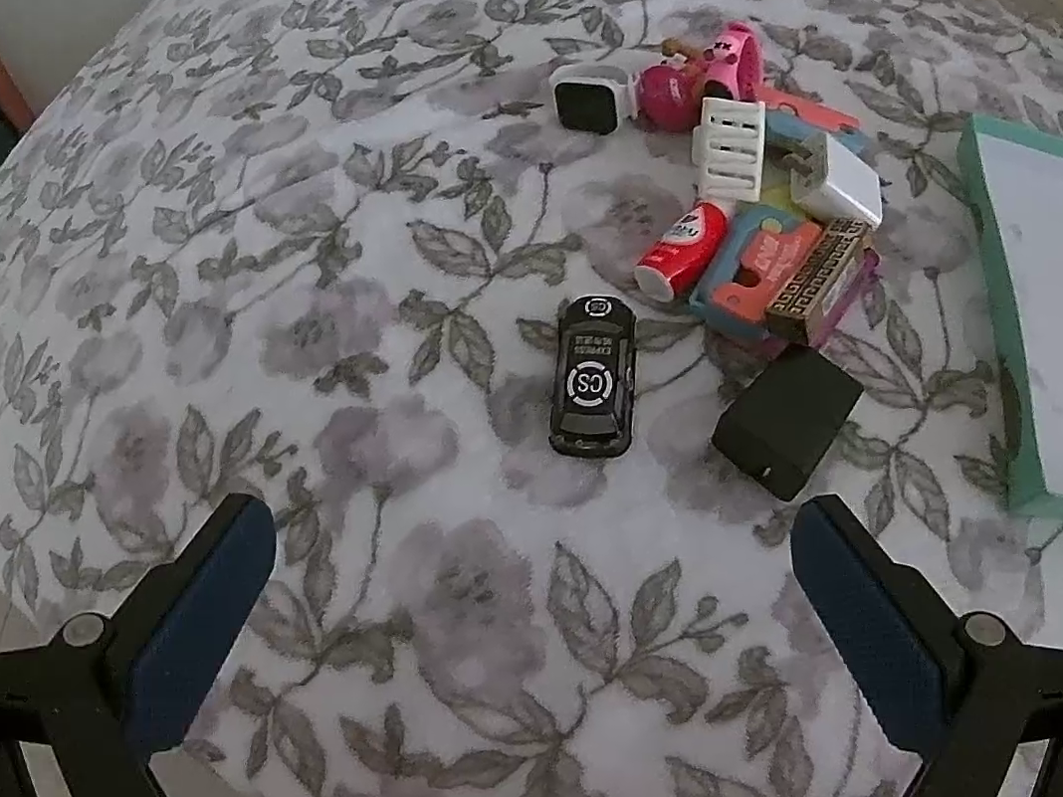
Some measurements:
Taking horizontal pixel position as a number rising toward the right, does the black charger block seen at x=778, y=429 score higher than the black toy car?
yes
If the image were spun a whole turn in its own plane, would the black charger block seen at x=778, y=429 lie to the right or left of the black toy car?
right
